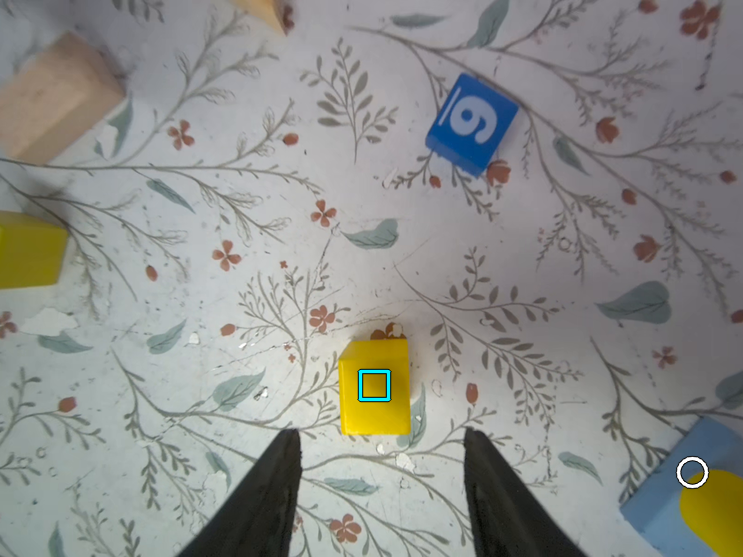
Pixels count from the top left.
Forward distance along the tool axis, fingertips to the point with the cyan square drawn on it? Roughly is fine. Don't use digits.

Thirty-four millimetres.

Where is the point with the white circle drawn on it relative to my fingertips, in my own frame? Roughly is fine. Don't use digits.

Right by one hundred forty millimetres, down by fifty millimetres and forward by twenty-three millimetres.

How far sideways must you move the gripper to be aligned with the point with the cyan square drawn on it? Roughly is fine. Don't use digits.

Left by two millimetres.

